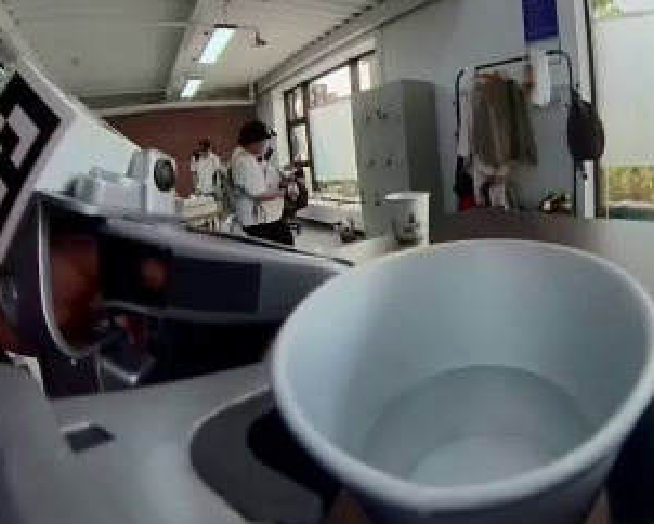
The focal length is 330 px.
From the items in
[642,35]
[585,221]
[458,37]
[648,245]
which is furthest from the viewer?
[458,37]

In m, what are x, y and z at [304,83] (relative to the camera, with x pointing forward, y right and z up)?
(5.618, -0.603, 3.139)

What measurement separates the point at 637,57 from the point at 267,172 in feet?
10.05

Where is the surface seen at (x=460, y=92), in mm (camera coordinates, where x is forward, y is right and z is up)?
(2244, 989, 1376)

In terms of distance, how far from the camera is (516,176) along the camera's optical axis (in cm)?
220.5

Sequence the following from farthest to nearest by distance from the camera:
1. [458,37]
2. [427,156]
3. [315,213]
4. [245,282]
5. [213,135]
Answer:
1. [213,135]
2. [315,213]
3. [427,156]
4. [458,37]
5. [245,282]

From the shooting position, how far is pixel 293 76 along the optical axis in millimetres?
5453

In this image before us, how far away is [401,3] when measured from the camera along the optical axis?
8.918 feet

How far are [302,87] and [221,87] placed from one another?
1.81m

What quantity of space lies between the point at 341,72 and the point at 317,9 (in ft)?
4.50

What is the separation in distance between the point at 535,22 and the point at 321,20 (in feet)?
9.24

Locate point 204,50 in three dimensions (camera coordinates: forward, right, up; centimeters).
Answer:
(351.2, -159.8, 227.6)

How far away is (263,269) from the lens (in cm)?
14.1

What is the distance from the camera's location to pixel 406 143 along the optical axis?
2.84 m

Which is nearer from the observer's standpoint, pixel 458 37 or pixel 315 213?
pixel 458 37

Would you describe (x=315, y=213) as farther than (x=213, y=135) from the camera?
No

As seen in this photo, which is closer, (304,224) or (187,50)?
(187,50)

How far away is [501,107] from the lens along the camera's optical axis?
188.3 centimetres

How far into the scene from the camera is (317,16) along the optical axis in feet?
11.34

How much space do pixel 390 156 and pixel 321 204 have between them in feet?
8.16

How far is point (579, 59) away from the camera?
1.49 metres

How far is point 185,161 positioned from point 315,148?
2.56 metres

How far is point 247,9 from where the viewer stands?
10.456 ft
